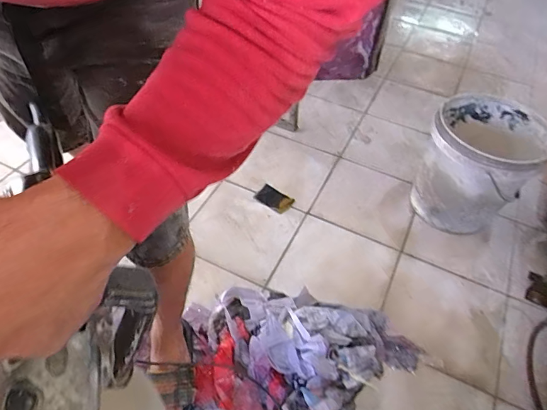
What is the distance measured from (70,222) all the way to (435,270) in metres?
1.14

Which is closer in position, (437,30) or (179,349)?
(179,349)

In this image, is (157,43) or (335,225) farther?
(335,225)

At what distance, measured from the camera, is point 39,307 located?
0.680 ft

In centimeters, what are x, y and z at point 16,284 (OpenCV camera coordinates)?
(-12.7, 3.9, 19.7)

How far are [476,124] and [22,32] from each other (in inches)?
47.20

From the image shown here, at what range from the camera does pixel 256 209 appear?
1.26 m

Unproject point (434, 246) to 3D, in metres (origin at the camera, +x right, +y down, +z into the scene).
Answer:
(0.485, 0.127, 1.237)

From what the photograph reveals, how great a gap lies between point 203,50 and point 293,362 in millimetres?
689

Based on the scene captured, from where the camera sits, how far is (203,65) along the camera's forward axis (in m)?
0.24

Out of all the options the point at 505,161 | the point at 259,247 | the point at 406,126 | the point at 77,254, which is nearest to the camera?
the point at 77,254

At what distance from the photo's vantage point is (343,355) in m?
0.88

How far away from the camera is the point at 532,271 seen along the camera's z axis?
3.863 feet

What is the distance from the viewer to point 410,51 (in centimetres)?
191.9

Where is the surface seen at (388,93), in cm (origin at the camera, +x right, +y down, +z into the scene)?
(47.8, -46.6, 173.1)

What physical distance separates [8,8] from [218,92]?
1.118 ft

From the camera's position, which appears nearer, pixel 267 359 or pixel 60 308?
pixel 60 308

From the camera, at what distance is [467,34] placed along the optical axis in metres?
2.13

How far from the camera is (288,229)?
1.22m

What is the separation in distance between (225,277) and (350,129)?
77.4cm

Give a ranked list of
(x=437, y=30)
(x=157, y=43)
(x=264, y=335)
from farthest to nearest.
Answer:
(x=437, y=30)
(x=264, y=335)
(x=157, y=43)

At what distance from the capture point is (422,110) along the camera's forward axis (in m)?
1.61

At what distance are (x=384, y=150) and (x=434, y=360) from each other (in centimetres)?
77.7
